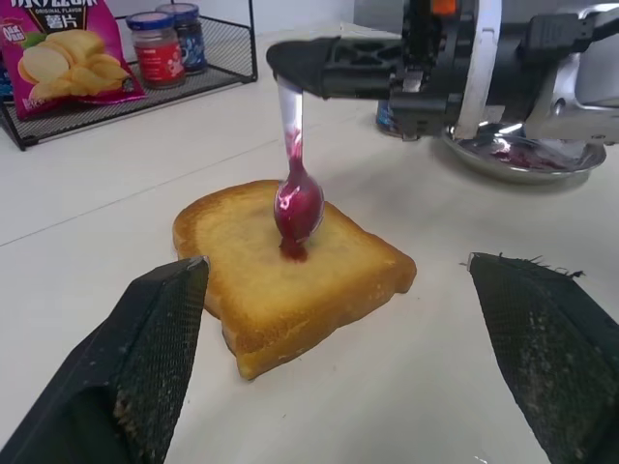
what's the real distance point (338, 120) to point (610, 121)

Around 0.298 meters, point to point.

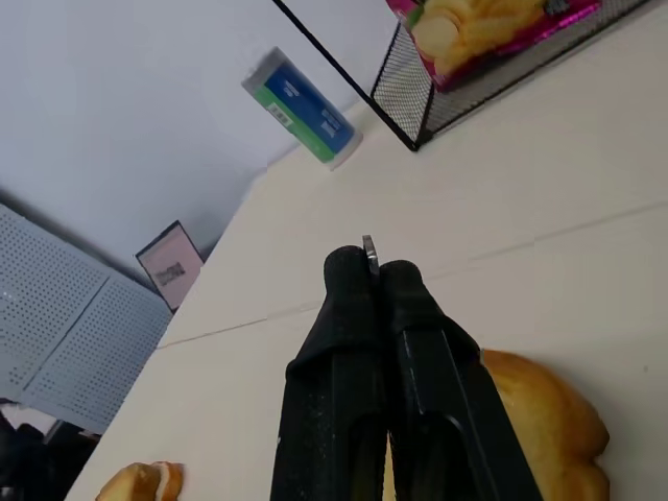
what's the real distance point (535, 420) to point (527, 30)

Around 0.309 meters, point to point.

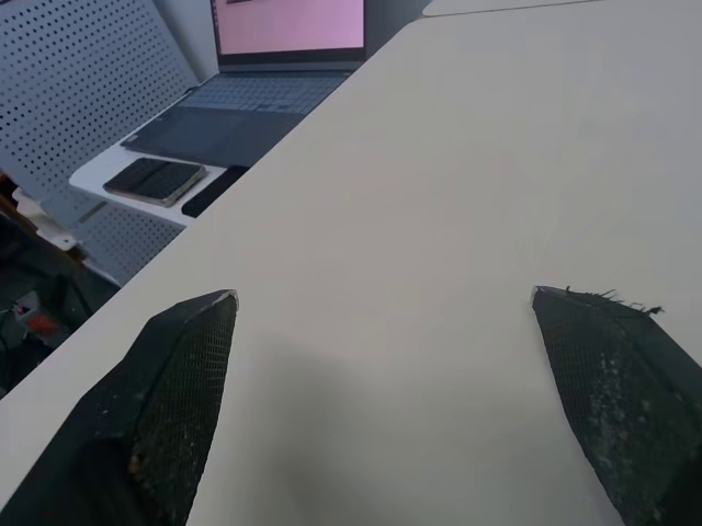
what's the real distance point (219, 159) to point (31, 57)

Around 0.627 meters, point to point.

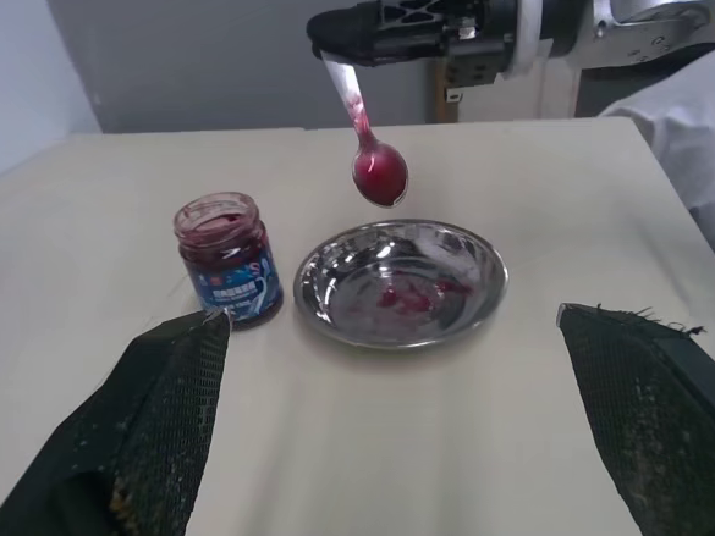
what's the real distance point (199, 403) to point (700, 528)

Around 0.075 meters, point to point.

